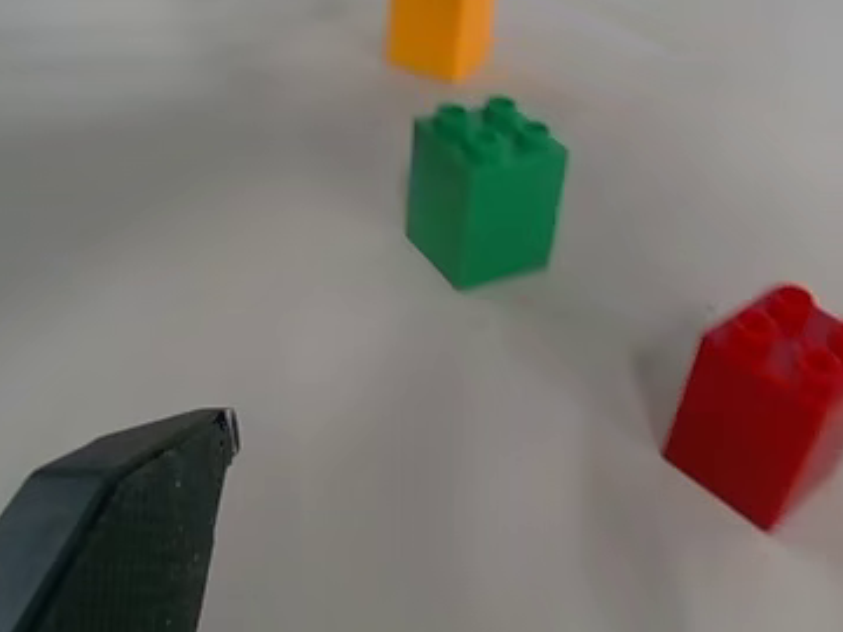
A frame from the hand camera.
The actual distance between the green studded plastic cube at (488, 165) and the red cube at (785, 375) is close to 0.094 m.
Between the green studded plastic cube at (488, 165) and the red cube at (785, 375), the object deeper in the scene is the green studded plastic cube.
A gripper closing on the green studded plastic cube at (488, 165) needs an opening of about 0.043 m.
